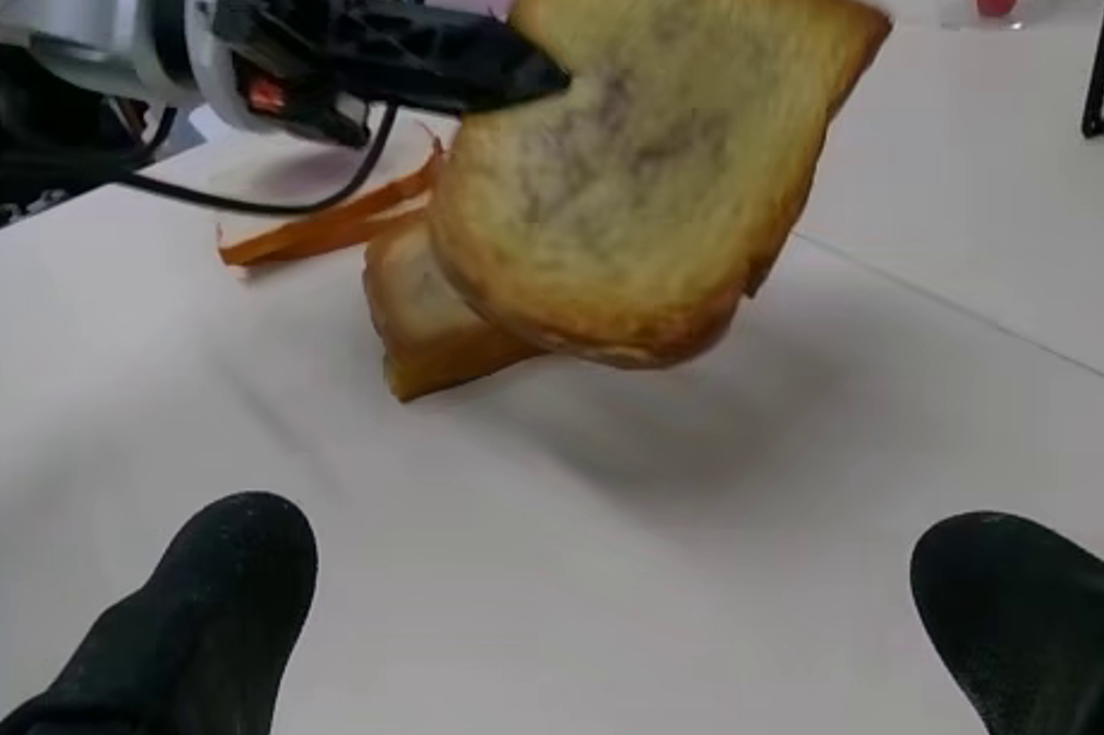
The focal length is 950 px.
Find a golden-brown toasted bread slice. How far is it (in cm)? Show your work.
Location: (611, 214)
Opposite edges: (527, 106), (802, 212)
Size in pixels = √((802 − 527)² + (212 − 106)²) = 295 px
Actual size ≈ 9.3 cm
Depth = focal length × actual size / size in pixels = 950 × 9.3 / 295 = 29.9 cm
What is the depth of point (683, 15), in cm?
28.6
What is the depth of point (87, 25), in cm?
30.6
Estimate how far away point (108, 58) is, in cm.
31.4
